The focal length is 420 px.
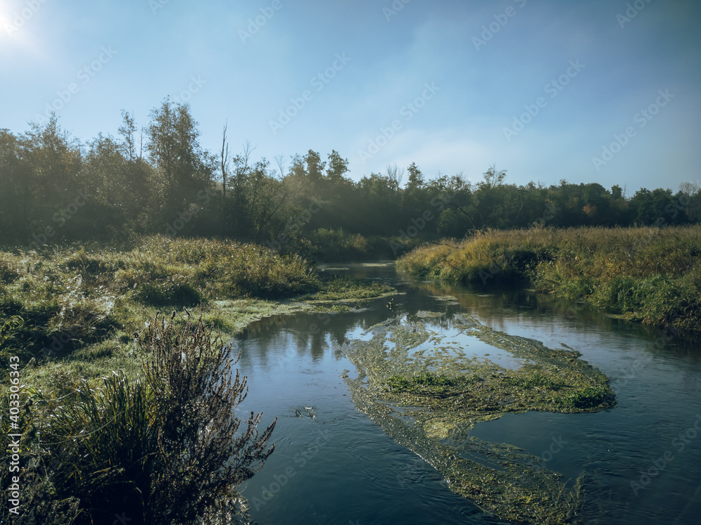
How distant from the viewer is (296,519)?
3178 mm

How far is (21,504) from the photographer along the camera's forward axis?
2045 mm

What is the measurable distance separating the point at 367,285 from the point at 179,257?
7.84 meters

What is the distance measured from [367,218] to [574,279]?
3750cm

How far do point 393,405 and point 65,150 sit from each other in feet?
110

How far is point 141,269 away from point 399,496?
12092mm

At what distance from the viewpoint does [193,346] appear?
3.07m

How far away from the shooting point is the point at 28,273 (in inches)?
396

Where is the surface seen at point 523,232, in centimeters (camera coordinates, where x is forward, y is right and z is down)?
(2109, 874, -149)

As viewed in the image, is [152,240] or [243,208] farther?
[243,208]

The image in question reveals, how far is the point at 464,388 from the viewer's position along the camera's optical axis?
5652 mm

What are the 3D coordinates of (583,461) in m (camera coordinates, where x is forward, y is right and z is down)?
(3.85, 2.15, 1.83)

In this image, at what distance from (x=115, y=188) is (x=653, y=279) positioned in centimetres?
3432

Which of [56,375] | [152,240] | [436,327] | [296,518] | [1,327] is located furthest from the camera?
[152,240]

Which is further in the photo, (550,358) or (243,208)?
(243,208)

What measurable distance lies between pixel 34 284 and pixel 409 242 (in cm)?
3233

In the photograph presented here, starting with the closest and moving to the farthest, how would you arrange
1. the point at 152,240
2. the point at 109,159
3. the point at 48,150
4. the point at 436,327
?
1. the point at 436,327
2. the point at 152,240
3. the point at 48,150
4. the point at 109,159

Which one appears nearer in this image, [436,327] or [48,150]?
[436,327]

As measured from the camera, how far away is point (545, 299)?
1403 cm

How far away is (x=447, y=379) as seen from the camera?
19.5ft

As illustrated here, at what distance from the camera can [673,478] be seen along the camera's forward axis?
3584mm

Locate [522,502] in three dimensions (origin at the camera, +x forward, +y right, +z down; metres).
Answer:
(3.26, 1.34, 1.88)

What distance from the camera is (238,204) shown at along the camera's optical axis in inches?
1265
